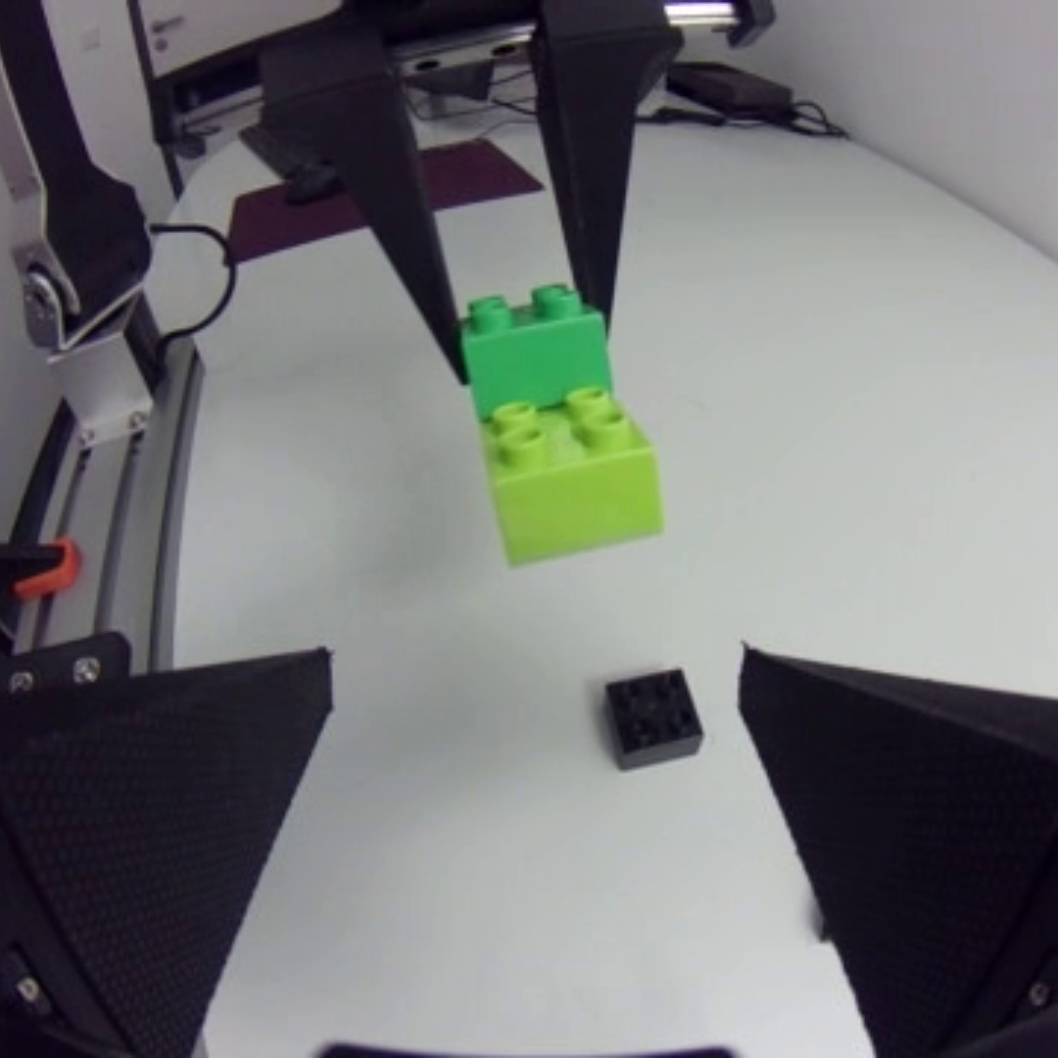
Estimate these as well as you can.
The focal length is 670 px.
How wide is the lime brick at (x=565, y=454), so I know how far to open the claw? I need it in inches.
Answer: The lime brick at (x=565, y=454): about 1.2in.
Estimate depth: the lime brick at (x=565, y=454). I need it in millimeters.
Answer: Around 129mm.
